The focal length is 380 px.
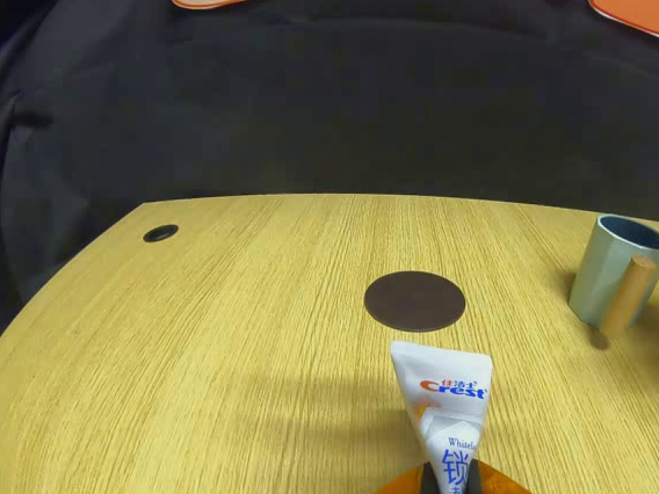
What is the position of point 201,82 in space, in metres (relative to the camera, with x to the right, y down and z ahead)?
(-0.266, -0.349, 0.609)

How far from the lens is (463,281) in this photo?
414mm

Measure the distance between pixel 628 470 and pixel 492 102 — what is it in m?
0.628

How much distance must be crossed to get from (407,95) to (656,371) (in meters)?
0.586

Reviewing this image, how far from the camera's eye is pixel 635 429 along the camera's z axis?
7.39 inches

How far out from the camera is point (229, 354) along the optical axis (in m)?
0.340

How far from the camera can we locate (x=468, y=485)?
9.6 cm

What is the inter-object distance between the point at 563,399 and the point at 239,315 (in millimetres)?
336

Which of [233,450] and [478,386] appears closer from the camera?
[478,386]

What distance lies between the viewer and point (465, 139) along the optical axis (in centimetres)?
61.1

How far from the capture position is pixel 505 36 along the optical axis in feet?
1.566

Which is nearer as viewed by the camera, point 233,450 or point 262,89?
point 233,450

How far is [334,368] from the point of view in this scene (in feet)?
1.015

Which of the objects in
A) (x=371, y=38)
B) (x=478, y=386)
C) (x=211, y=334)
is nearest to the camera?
(x=478, y=386)

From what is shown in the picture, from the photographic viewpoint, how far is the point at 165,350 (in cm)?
34.6

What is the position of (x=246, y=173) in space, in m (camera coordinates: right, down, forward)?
(-0.172, -0.167, 0.722)

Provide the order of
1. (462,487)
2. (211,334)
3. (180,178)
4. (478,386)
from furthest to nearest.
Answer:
(180,178), (211,334), (478,386), (462,487)

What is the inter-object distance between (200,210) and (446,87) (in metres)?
0.507

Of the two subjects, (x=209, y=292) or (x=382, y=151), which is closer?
(x=209, y=292)

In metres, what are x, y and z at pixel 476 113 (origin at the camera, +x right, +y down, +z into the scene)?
(0.232, -0.275, 0.576)

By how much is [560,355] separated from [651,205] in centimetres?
61.7

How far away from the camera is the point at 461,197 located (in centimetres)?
68.1

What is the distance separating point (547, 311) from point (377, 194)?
0.432 meters
